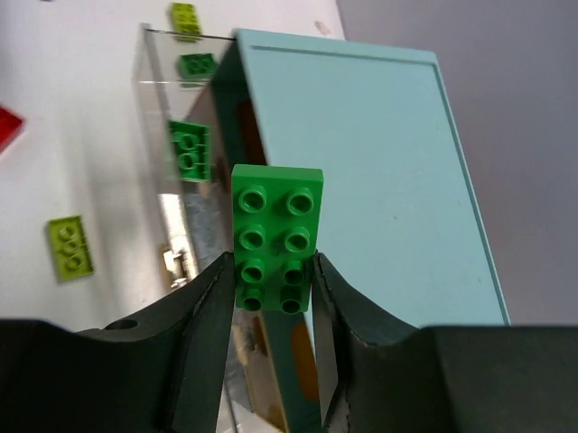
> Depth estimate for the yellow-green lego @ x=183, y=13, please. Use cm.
About 48.1 centimetres.
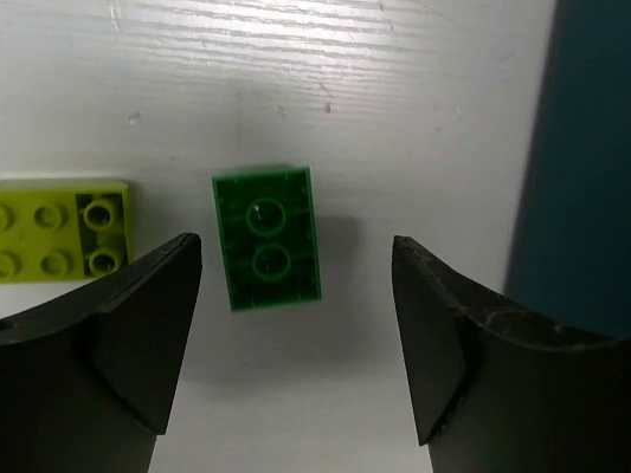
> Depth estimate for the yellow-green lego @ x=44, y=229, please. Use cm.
About 14.5 centimetres.
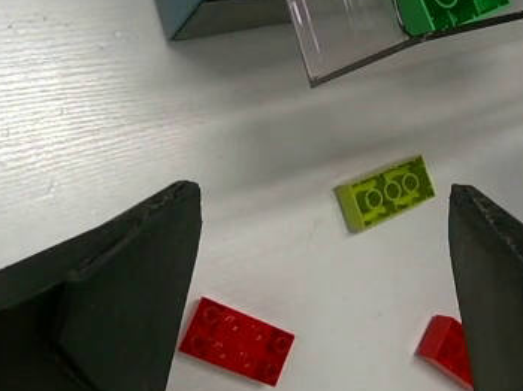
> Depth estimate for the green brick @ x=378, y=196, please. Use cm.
About 39.6 centimetres.
